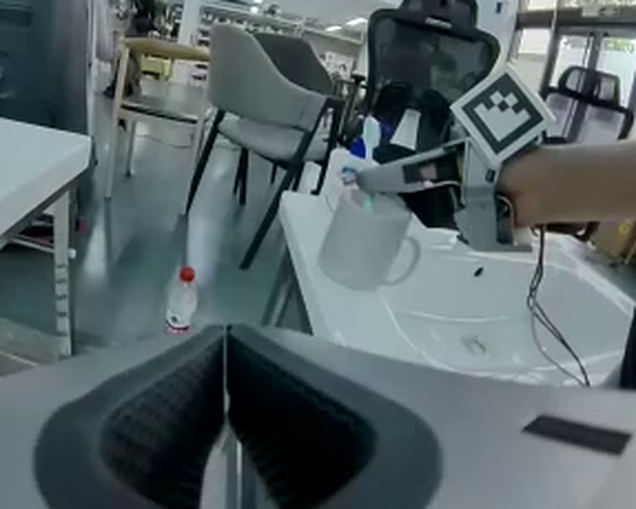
Tell me which of the spot at pixel (324, 220) and the spot at pixel (475, 178) is more distant from the lens. -> spot at pixel (324, 220)
How far does the mug @ (364, 237) lie from the point of view of this shot? In centimetres, please. Leave out the unit. -> 35.7
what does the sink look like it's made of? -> Glossy white ceramic, by the look of it.
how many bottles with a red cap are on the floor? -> There is one bottle with a red cap on the floor.
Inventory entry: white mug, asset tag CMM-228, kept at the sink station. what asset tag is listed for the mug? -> The mug's asset tag is CMM-228.
Given the spot at pixel (459, 226) and the spot at pixel (490, 260), return the one farther from the camera. -> spot at pixel (490, 260)
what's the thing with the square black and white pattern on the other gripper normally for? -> It's a fiducial marker, normally used so a camera can track position and orientation.
How far off is the spot at pixel (513, 147) from the mug @ (364, 237)? In centimetres, please. Leave out the unit. -> 16.2
